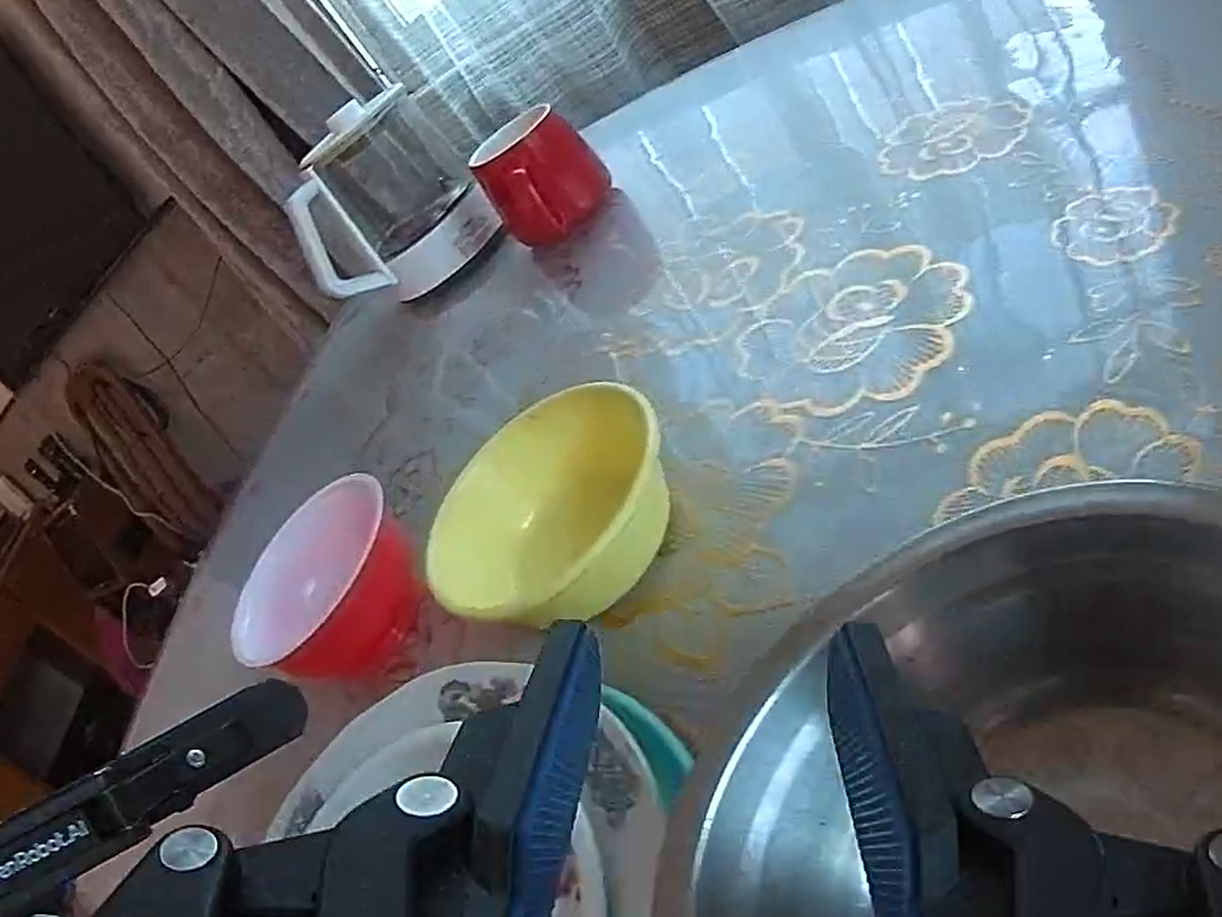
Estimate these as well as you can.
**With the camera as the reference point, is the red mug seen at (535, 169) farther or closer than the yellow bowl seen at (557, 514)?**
farther

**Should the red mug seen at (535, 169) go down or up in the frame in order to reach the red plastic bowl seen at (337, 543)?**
down

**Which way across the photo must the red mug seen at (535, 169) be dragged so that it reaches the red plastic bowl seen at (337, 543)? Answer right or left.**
left

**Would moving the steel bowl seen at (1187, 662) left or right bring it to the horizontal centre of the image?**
left

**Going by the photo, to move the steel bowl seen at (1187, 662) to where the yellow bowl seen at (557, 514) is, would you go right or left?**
left

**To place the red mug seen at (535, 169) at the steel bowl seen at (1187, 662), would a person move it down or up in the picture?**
down

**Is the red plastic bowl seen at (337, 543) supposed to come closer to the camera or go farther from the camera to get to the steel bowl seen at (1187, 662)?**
closer

